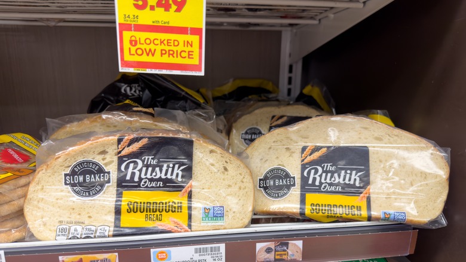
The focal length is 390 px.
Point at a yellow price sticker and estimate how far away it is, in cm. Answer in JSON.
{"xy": [161, 47], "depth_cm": 31.0}
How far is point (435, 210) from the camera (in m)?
0.347
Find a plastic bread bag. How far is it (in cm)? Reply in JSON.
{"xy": [137, 187], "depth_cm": 32.6}
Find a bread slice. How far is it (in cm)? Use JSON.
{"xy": [101, 209], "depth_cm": 32.1}
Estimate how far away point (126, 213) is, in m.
0.323
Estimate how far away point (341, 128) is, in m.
0.362
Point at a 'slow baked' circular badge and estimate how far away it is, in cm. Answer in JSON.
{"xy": [87, 179], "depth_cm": 32.1}
